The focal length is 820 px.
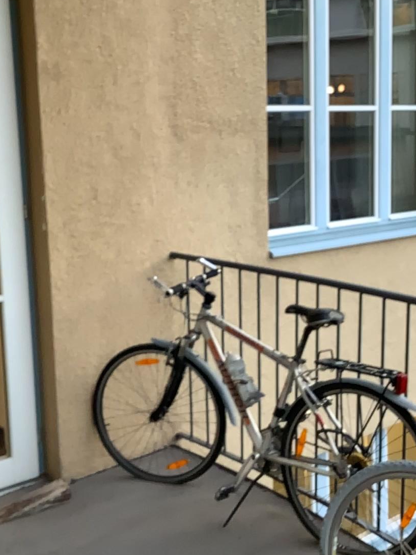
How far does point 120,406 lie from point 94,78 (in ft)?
5.25

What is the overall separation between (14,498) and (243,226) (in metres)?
1.81

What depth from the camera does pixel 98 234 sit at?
3934mm

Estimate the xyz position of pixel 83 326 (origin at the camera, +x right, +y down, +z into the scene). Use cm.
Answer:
(-60, 23, 394)

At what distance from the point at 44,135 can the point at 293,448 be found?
5.80ft

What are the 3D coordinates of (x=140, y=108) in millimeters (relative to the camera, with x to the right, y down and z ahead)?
(-332, -827, 3994)

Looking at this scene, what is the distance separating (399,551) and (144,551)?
3.68ft

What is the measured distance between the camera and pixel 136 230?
4.06 m

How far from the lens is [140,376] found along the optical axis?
4.08m

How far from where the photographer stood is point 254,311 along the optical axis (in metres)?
4.28

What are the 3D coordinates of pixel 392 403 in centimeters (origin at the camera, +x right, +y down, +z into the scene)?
(67, 45, 298)

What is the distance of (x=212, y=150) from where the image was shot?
4.32 metres

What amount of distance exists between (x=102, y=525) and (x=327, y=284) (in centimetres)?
141

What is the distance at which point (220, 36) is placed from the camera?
4257 millimetres

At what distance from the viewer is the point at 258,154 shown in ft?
14.6

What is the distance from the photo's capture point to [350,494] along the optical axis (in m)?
2.72

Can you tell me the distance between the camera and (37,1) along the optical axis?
11.7 ft
